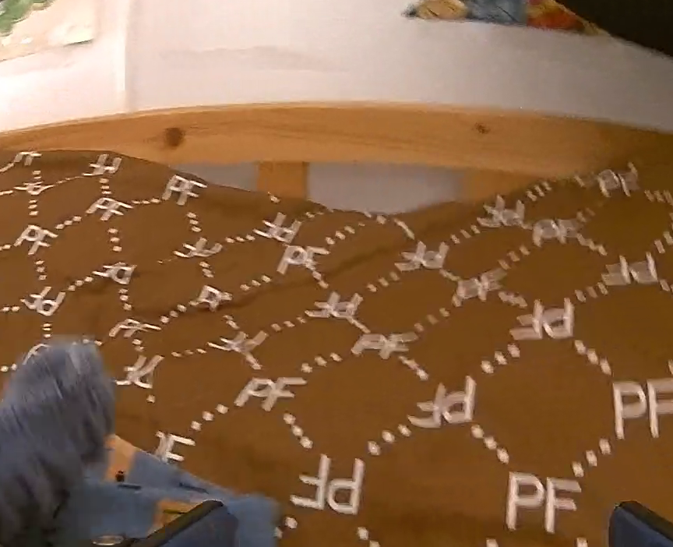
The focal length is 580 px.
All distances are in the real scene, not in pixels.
Measured point to point, the spot at pixel <522, 475> and the spot at pixel <661, 506> are 6.5 cm apart.
The depth of the spot at pixel <383, 255> is 43.8 cm.
The distance between the lens and the spot at pixel <225, 60> is 57.7 cm.
The spot at pixel <289, 326> and the spot at pixel <661, 506> differ in depth, and the closer of them is the spot at pixel <661, 506>.
Measured in 3D, the distance from the spot at pixel <225, 60> to the spot at pixel <0, 361> is 36.7 cm.
Relative to the camera, the spot at pixel <522, 475> sits at a depth of 23.5 cm.
